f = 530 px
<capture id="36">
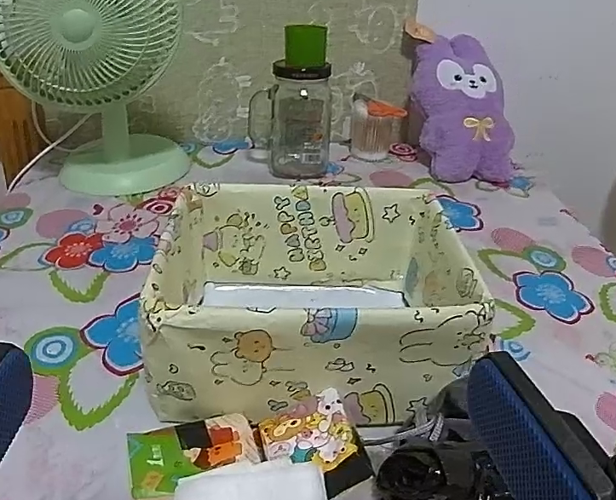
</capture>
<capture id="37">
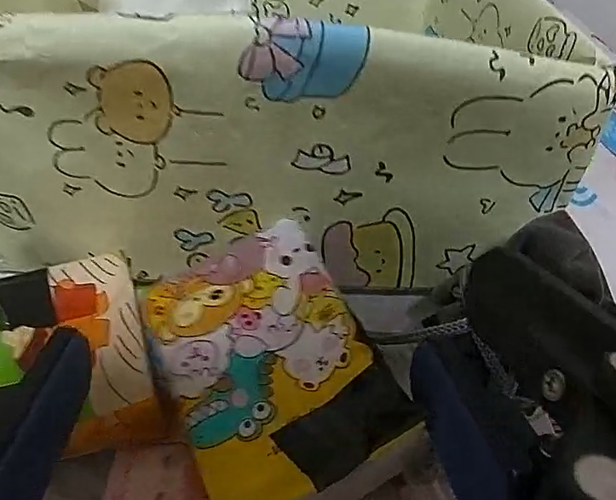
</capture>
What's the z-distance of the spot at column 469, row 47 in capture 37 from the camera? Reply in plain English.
It's about 0.115 meters away.
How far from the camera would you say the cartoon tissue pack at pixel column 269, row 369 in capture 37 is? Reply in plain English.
Maybe 0.120 meters.
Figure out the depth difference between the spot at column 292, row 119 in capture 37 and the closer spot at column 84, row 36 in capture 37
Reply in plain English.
0.025 meters behind.
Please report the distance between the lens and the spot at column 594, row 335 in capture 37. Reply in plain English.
About 0.077 meters.
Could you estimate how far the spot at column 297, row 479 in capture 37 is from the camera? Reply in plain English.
0.103 meters.
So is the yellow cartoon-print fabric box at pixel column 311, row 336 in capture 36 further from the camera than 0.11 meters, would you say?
Yes.
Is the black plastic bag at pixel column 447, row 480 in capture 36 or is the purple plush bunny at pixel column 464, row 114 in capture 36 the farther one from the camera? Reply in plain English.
The purple plush bunny is the more distant one.
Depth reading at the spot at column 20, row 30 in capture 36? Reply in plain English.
Around 0.443 meters.
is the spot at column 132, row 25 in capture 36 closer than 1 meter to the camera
Yes.
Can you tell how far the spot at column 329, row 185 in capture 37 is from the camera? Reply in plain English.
The camera is 0.141 meters from the spot at column 329, row 185 in capture 37.
